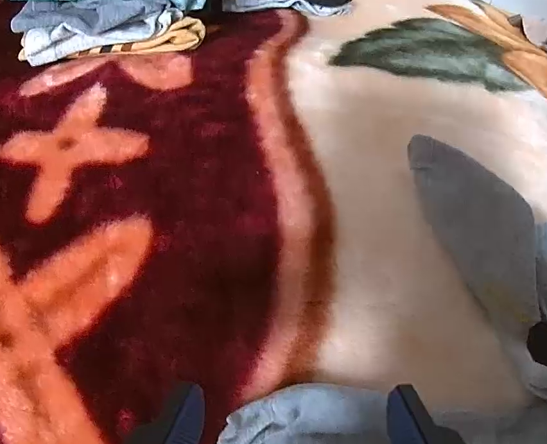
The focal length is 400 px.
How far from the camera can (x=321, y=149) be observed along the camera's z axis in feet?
0.726

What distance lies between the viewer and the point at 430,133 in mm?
236

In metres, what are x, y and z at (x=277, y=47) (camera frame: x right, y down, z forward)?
(0.001, -0.138, 0.289)

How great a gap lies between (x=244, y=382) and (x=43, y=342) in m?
0.095

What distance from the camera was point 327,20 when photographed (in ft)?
1.184

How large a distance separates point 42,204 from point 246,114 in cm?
12.8

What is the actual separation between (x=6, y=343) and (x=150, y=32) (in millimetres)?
227

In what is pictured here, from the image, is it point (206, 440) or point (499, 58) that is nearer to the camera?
point (206, 440)

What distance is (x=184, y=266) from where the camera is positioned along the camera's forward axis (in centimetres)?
17.8

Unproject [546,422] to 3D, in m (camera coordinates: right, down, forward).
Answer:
(0.130, 0.090, 0.136)

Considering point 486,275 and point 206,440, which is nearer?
point 206,440

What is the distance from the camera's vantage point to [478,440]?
135 mm

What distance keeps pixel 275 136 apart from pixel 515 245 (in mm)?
142

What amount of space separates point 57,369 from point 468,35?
48.6 centimetres

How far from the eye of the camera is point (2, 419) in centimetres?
12.8

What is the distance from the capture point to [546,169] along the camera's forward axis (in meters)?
0.234

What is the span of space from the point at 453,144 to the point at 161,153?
179mm

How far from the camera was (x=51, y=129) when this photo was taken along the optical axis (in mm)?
221

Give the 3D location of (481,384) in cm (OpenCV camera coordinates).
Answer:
(10.0, 7.4, 15.8)

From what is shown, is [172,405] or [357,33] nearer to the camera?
[172,405]

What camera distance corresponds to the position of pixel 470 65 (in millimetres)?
309

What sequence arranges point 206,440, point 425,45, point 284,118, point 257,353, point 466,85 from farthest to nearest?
point 425,45
point 466,85
point 284,118
point 257,353
point 206,440

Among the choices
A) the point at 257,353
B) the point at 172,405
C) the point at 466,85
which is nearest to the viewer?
the point at 172,405
